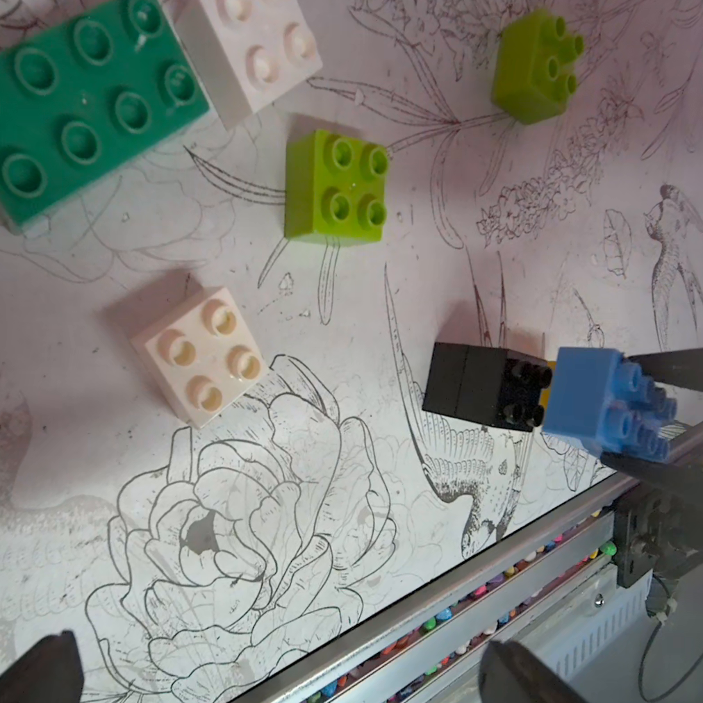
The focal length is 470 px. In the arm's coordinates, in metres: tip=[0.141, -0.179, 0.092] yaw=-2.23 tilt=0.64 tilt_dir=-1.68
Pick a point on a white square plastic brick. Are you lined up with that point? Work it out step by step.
White square plastic brick: pixel (199, 357)
Where the gripper would land, going straight down: (158, 520)
Gap right in the image ≈ 0.006 m
Gap up in the image ≈ 0.056 m
Image right, in the arm's axes = (cos(yaw), sin(yaw)) = (cos(-2.23), sin(-2.23)) = (-0.612, -0.790)
Image up, in the arm's axes = (-sin(yaw), cos(yaw)) = (0.790, -0.612)
Move = gap right · image right + gap up · image up = 0.006 · (-0.612, -0.790) + 0.056 · (0.790, -0.612) = (0.041, -0.039) m
Target = tip + move = (0.141, -0.179) + (0.041, -0.039) = (0.182, -0.218) m
Distance to move = √(0.041² + (-0.039)²) = 0.057 m
Lined up (within 0.02 m)? 0.057 ≥ 0.02, so no
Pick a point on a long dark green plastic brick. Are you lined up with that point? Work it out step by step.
Long dark green plastic brick: pixel (66, 115)
Where the gripper would land, going straight down: (158, 520)
Gap right in the image ≈ -0.026 m
Gap up in the image ≈ 0.113 m
Image right, in the arm's axes = (cos(yaw), sin(yaw)) = (cos(-2.23), sin(-2.23)) = (-0.612, -0.790)
Image up, in the arm's axes = (-sin(yaw), cos(yaw)) = (0.790, -0.612)
Move = gap right · image right + gap up · image up = -0.026 · (-0.612, -0.790) + 0.113 · (0.790, -0.612) = (0.105, -0.049) m
Target = tip + move = (0.141, -0.179) + (0.105, -0.049) = (0.246, -0.228) m
Distance to move = √(0.105² + (-0.049)²) = 0.116 m
Lined up (within 0.02 m)? 0.116 ≥ 0.02, so no
